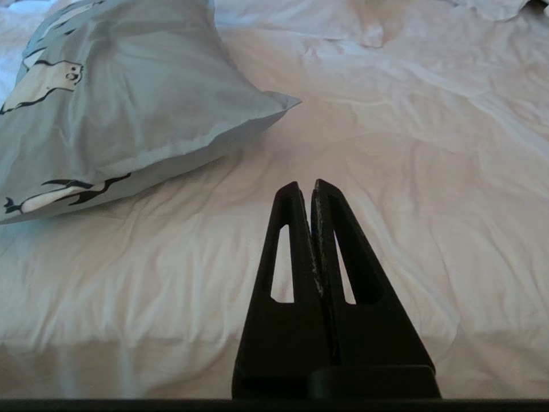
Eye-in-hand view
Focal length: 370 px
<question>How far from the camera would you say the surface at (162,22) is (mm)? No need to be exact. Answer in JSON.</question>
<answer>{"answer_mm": 489}</answer>
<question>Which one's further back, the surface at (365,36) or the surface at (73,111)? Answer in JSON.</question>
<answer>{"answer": "surface at (365,36)"}</answer>
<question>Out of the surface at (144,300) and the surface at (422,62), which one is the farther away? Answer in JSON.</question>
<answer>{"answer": "surface at (422,62)"}</answer>
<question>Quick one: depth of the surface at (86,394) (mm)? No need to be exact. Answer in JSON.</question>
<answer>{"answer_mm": 420}</answer>
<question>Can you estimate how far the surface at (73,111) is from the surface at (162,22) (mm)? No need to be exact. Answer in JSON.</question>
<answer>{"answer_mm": 186}</answer>
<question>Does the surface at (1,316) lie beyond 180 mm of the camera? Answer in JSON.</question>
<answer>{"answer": true}</answer>
